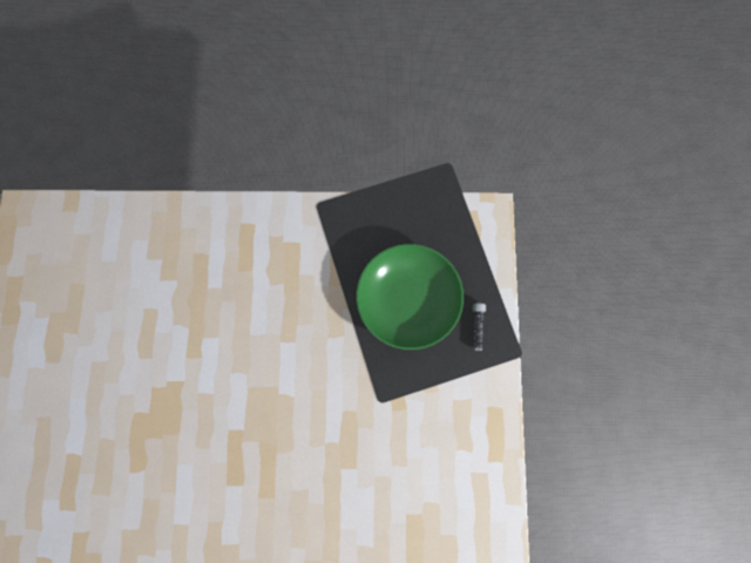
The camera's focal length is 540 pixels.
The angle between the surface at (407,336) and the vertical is 55 deg.
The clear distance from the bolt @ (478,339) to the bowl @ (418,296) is 30 mm.
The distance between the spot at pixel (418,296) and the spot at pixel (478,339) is 135 mm.
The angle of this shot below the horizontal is 79 deg.
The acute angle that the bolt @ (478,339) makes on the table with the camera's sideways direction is 86 deg.
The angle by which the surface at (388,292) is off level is 2 deg.
